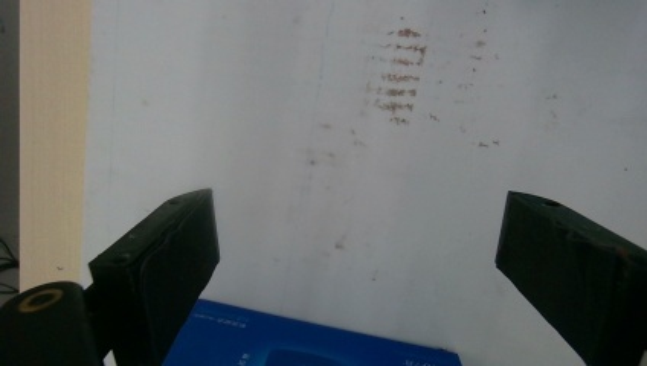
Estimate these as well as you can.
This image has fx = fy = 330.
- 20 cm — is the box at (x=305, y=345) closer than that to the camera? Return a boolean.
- false
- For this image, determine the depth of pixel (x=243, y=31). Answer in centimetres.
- 27 cm
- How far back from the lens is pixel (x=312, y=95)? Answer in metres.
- 0.27 m
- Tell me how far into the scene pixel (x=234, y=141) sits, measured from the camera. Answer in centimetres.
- 28 cm
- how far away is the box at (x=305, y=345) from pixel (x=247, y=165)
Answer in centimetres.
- 16 cm
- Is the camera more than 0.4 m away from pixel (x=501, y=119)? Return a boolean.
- false
